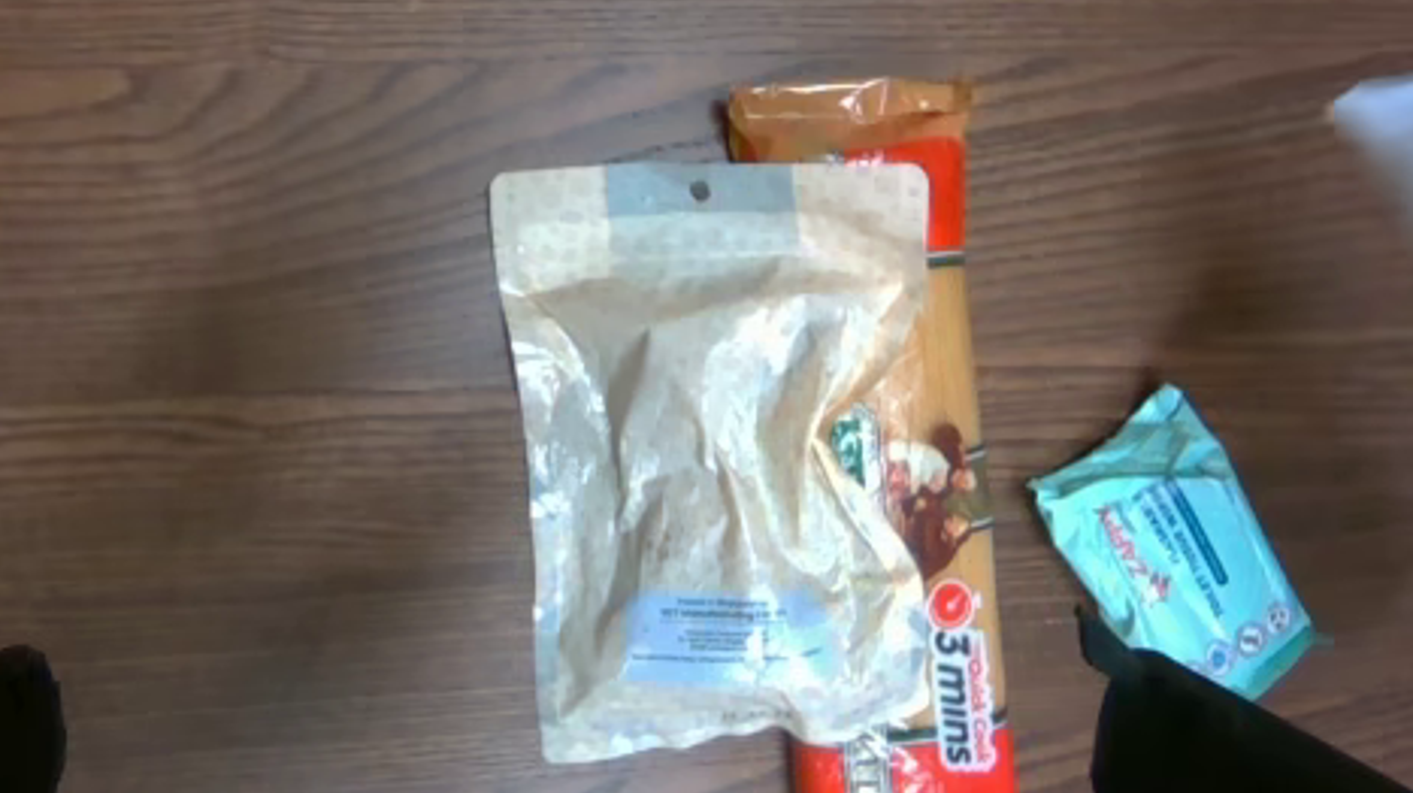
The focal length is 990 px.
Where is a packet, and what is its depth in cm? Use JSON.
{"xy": [712, 289], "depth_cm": 35.4}
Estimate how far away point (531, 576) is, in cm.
38.8
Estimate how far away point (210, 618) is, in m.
0.37
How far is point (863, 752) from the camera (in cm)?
37.8
